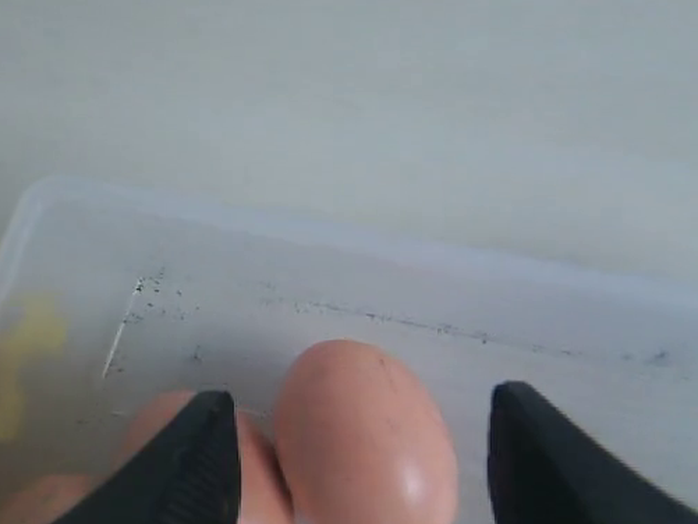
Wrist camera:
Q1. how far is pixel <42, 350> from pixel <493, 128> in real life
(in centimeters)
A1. 16 cm

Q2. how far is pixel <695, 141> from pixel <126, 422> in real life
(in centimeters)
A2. 21 cm

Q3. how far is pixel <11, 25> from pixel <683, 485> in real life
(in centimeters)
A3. 30 cm

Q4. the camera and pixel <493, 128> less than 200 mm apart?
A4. no

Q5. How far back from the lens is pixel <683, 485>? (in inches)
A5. 8 in

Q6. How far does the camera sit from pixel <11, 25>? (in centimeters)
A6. 29 cm

